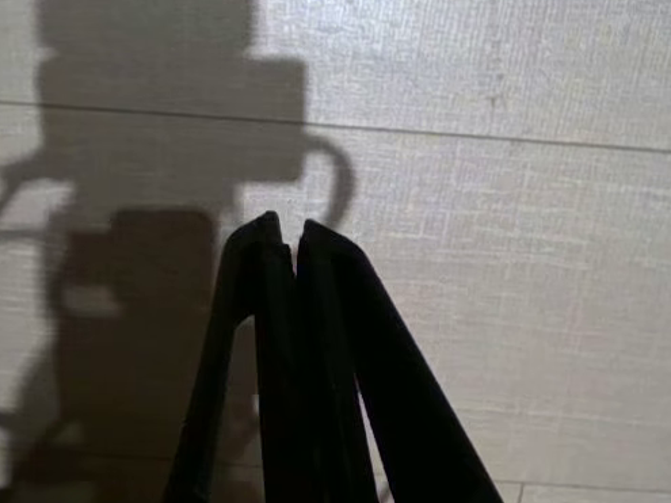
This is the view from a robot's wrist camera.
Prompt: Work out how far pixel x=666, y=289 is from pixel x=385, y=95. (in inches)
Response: 7.3 inches

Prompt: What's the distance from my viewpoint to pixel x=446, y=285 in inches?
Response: 18.7 inches

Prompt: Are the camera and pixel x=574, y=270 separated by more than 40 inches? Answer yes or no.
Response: No

